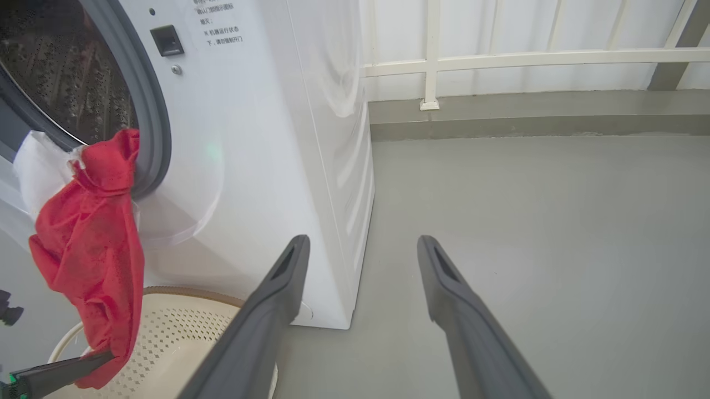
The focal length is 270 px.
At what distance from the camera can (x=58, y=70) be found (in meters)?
0.427

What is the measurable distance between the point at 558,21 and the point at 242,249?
107.2cm

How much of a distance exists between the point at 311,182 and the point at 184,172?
15.1 cm

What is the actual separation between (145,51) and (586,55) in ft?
3.708

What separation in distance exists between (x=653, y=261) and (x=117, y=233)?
845mm

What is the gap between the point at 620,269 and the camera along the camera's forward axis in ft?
1.568

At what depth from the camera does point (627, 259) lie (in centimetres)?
49.0

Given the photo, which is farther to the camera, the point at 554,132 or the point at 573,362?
the point at 554,132

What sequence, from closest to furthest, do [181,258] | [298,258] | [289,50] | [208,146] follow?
1. [298,258]
2. [289,50]
3. [208,146]
4. [181,258]

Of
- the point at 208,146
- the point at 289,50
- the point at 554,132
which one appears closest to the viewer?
the point at 289,50

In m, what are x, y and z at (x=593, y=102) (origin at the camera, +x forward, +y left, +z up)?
(0.867, -0.799, 0.322)

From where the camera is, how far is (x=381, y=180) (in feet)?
2.587

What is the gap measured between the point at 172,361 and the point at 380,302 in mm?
386

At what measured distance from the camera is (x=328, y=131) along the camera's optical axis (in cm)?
31.5

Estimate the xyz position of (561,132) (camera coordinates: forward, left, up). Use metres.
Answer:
(0.849, -0.667, 0.216)

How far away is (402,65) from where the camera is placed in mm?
886

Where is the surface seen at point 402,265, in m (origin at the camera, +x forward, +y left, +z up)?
(0.558, -0.102, -0.138)

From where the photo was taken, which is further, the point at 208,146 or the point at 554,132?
the point at 554,132

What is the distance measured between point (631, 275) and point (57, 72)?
1.062 metres

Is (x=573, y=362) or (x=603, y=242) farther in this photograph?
(x=603, y=242)

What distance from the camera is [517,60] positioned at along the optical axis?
83.8cm

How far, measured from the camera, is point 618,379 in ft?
1.166

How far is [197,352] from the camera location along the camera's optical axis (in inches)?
18.65
